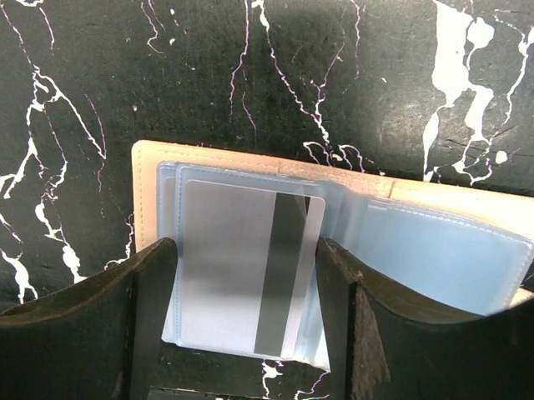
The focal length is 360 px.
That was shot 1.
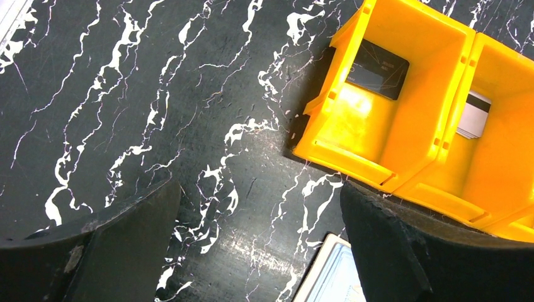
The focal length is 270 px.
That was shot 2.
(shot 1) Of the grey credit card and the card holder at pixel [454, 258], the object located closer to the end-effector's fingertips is the grey credit card.
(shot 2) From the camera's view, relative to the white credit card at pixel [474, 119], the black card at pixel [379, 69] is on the left.
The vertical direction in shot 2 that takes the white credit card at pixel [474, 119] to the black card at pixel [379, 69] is up.
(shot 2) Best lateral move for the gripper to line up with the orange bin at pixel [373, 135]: right.
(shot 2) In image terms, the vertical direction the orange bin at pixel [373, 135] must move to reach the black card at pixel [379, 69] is up.
